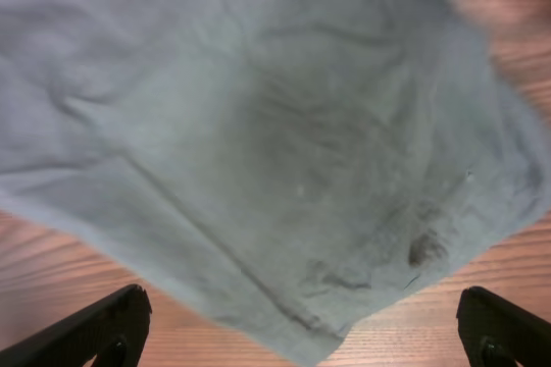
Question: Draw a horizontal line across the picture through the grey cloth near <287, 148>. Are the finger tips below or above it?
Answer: below

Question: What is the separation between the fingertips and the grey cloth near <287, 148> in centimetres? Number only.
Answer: 13.0

